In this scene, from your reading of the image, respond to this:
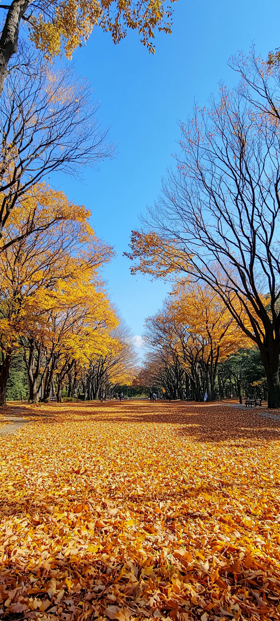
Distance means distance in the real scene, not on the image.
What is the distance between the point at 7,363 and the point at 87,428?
6.35 meters

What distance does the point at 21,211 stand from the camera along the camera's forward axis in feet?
34.5

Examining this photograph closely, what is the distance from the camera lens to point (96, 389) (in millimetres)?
31174

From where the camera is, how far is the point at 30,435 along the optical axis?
6.86 m

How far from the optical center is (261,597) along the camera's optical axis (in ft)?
5.57

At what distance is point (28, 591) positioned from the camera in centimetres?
176

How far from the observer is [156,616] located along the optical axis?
5.20 feet

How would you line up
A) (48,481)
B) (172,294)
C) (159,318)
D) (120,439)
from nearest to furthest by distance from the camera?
(48,481), (120,439), (172,294), (159,318)

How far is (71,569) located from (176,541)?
0.90 meters

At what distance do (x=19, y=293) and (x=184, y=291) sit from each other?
38.5 feet

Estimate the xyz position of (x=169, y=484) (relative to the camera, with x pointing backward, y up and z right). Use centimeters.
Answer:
(-366, -233, 40)

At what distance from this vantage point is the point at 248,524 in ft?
8.48

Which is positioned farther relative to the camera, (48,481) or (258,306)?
(258,306)

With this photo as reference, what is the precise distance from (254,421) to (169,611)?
310 inches

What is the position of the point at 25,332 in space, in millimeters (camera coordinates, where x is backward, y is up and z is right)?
(-12742, -1013, -5228)

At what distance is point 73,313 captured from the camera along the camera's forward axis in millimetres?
19233

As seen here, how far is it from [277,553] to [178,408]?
44.3 feet

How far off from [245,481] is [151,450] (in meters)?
2.15

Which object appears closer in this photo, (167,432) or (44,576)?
(44,576)

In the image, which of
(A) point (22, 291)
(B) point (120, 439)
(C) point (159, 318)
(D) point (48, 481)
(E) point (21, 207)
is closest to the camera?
(D) point (48, 481)

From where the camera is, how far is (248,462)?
446 cm

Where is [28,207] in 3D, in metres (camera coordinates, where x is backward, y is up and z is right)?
(-10.25, 3.74, -4.09)

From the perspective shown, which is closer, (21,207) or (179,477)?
(179,477)
